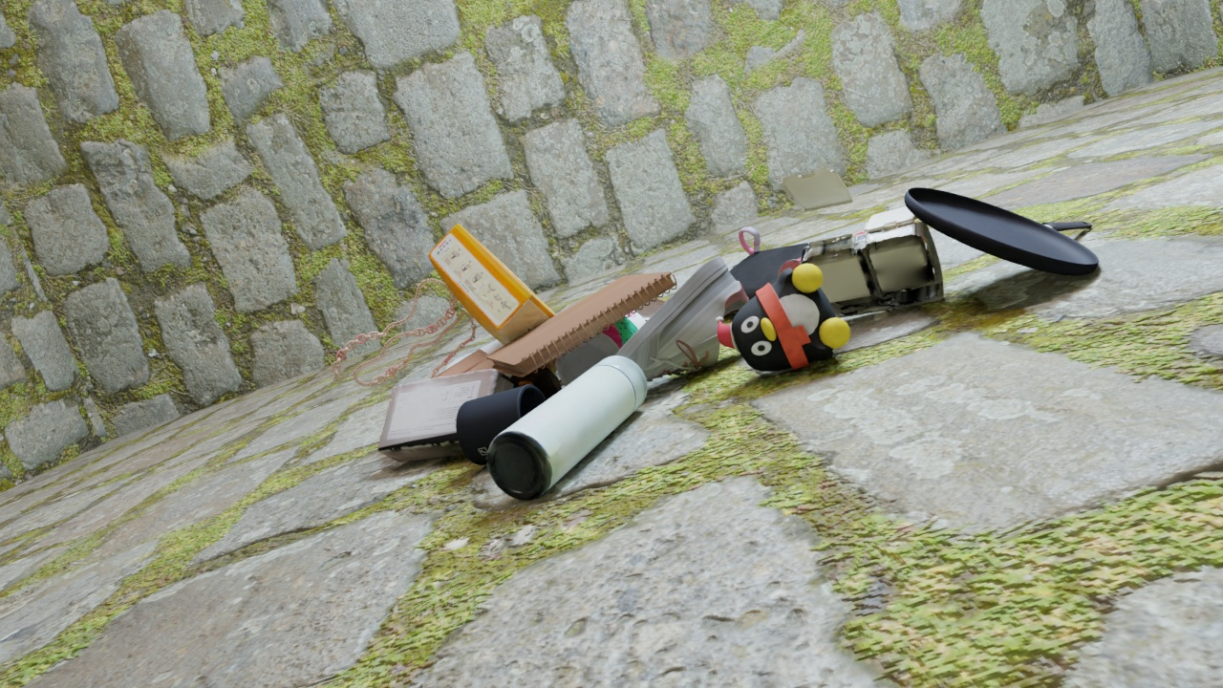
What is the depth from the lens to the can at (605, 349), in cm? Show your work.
Edge pixels: (556, 375), (646, 318)
Actual size across the line of sight ≈ 13.7 cm
Apparent size = √((646 - 556)² + (375 - 318)²) = 107 px
Focal length ≈ 880 px
Distance from the camera = focal length × actual size / apparent size = 880 × 13.7 / 107 = 112.7 cm
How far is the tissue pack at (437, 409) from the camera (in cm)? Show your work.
Edge pixels: (389, 404), (512, 386)
Actual size across the line of sight ≈ 15.0 cm
Apparent size = √((512 - 389)² + (404 - 386)²) = 124 px
Distance from the camera = focal length × actual size / apparent size = 880 × 15.0 / 124 = 106.5 cm
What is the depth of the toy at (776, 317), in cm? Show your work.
Edge pixels: (723, 345), (820, 268)
Actual size across the line of sight ≈ 12.5 cm
Apparent size = √((820 - 723)² + (345 - 268)²) = 124 px
Distance from the camera = focal length × actual size / apparent size = 880 × 12.5 / 124 = 88.7 cm
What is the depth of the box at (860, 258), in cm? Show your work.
Edge pixels: (828, 171), (860, 311)
Actual size across the line of sight ≈ 16.2 cm
Apparent size = √((860 - 828)² + (311 - 171)²) = 144 px
Distance from the camera = focal length × actual size / apparent size = 880 × 16.2 / 144 = 99.0 cm
